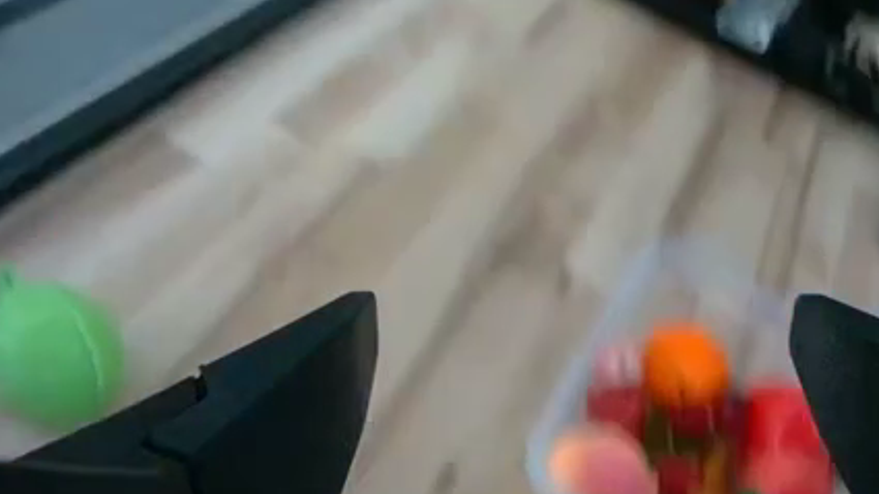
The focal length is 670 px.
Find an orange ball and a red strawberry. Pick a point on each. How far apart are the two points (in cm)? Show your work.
Orange ball: at (683, 360), depth: about 36.3 cm
Red strawberry: at (615, 404), depth: about 34.8 cm
Offset across the image: about 4.3 cm
Depth offset = 36.3 - 34.8 = 1.5 cm
Distance = sqrt(offset across the image^2 + depth offset^2) = sqrt(4.3^2 + 1.5^2) = 4.6 cm
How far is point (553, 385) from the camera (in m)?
0.376
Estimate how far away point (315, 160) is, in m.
0.432
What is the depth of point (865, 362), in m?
0.087
